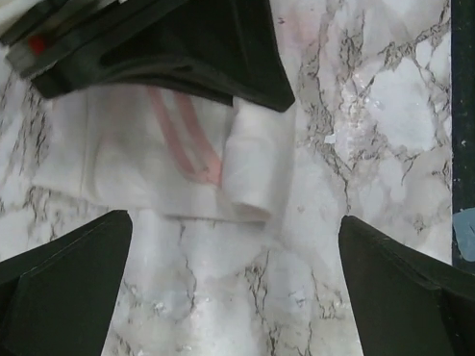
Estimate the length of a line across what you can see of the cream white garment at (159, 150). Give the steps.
Physical span ≈ 14.7 cm
Opposite edges: (53, 137), (291, 168)
Span in the image = sqrt((291 - 53)^2 + (168 - 137)^2) = 240 px
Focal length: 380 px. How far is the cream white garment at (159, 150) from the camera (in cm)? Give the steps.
Distance from the camera = focal length * physical span / span in the image = 380 * 14.7 / 240 = 23.3 cm
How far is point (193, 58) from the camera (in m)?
0.15
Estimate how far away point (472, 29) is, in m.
0.24
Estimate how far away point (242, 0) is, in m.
0.18
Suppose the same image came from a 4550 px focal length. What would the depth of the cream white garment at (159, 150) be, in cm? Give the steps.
Distance from the camera = focal length * physical span / span in the image = 4550 * 14.7 / 240 = 278.7 cm
